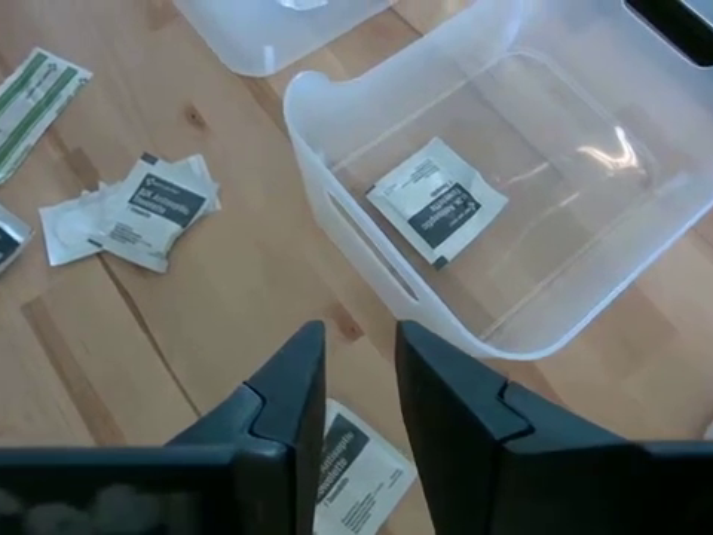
**how far is the hand from the square packet at (x=435, y=198) at the finger tips
(in metres)**
0.163 metres

